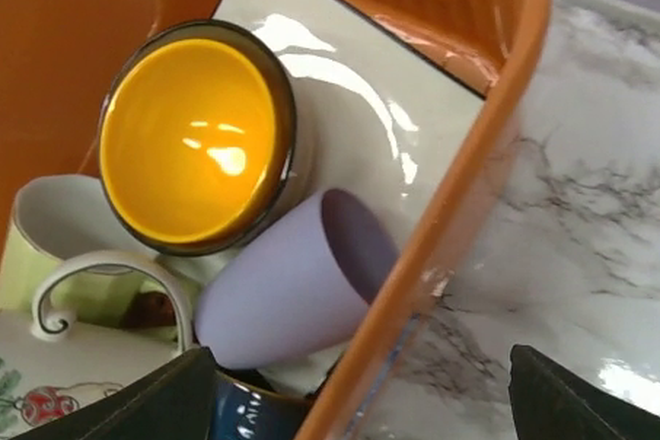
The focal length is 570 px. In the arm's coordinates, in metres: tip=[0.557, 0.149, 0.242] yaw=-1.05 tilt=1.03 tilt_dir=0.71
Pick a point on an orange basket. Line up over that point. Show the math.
Orange basket: pixel (44, 12)
Where the gripper would land: (478, 359)
Gap right in the image ≈ -0.214 m
Gap up in the image ≈ 0.192 m
Image right, in the arm's axes = (cos(yaw), sin(yaw)) = (cos(-1.05), sin(-1.05)) = (0.498, -0.867)
Image up, in the arm's axes = (-sin(yaw), cos(yaw)) = (0.867, 0.498)
Move = gap right · image right + gap up · image up = -0.214 · (0.498, -0.867) + 0.192 · (0.867, 0.498) = (0.060, 0.281) m
Target = tip + move = (0.557, 0.149) + (0.060, 0.281) = (0.617, 0.430) m
Length of the move = √(0.060² + 0.281²) = 0.287 m
Already lined up (within 0.02 m)? 0.287 ≥ 0.02, so no
